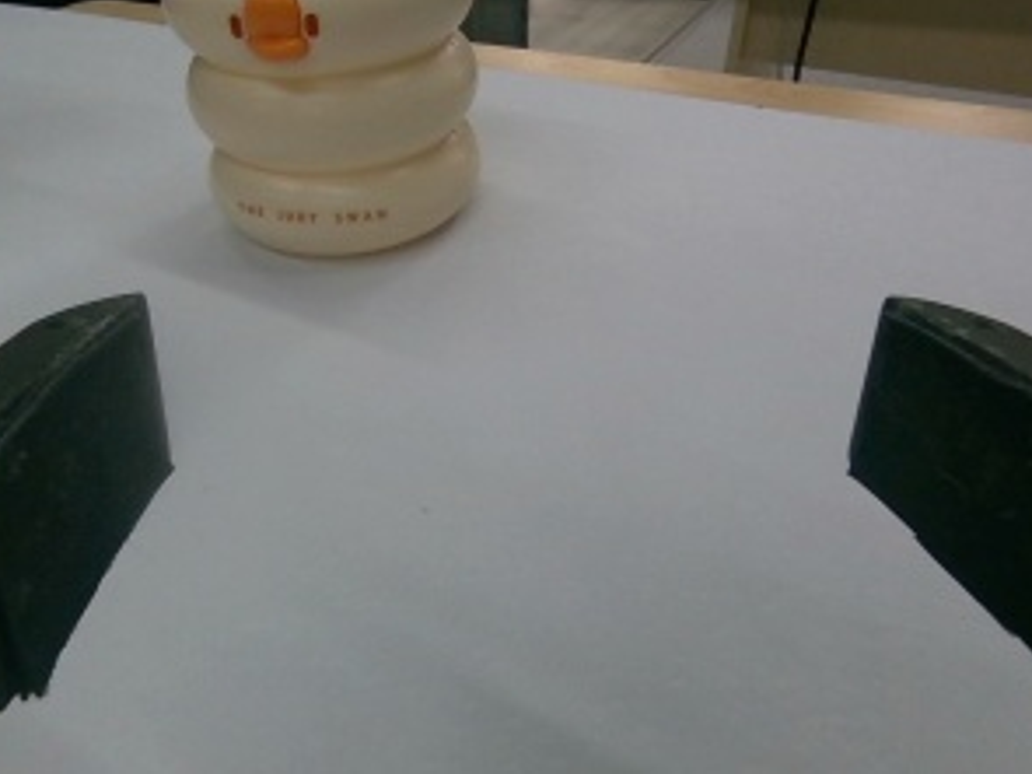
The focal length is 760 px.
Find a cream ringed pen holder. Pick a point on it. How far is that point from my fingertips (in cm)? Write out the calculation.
Where the fingertips would meet: at (527, 412), depth ≈ 11.2 cm
Cream ringed pen holder: at (327, 92), depth ≈ 23.3 cm
Ahead = object depth − fingertip depth = 23.3 − 11.2 = 12.1 cm
Right of the fingertips ≈ -5.2 cm
Down from the fingertips ≈ -8.9 cm
Distance = √(ahead² + right² + down²) = √(12.1² + (-5.2)² + (-8.9)²) = 15.9 cm
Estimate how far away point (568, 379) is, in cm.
21.8
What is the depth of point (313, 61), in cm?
22.3
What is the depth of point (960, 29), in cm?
125.8
